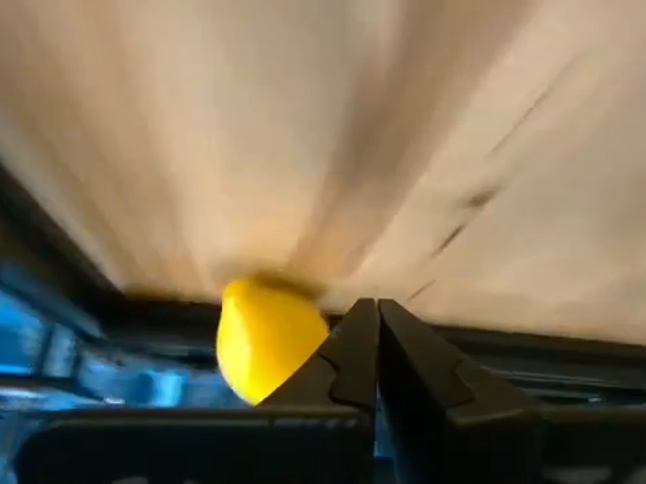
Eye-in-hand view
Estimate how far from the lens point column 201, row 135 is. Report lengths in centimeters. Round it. It's roughly 10 centimeters from the lens.
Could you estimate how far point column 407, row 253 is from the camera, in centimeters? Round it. Approximately 14 centimeters.
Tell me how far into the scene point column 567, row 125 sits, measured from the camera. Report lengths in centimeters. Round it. It's roughly 8 centimeters from the lens.
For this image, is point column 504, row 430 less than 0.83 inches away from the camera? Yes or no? no
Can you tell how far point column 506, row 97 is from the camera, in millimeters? Its depth is about 76 millimeters.
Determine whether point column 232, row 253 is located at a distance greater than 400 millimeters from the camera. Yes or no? no
